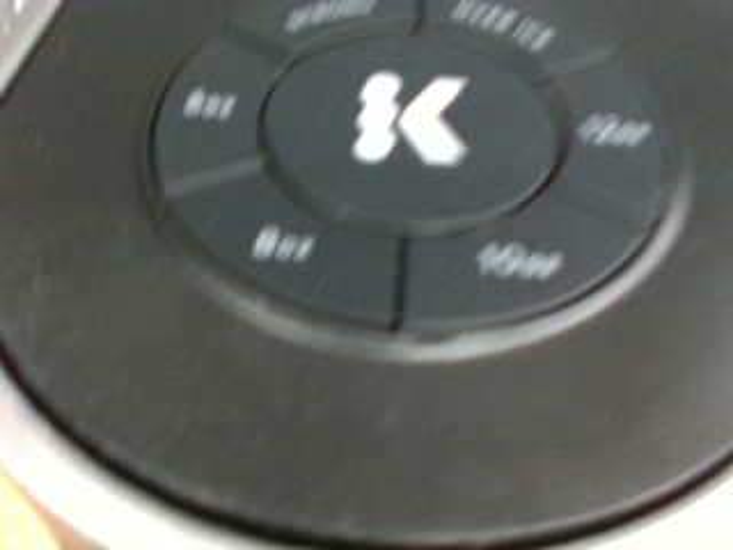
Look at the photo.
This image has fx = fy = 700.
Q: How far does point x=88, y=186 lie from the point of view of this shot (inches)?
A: 3.3
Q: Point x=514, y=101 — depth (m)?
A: 0.094
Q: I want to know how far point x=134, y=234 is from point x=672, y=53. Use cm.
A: 8.0
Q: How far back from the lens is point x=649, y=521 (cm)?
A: 6.2
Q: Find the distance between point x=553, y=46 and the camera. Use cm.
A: 10.2
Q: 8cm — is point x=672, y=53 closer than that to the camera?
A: No.
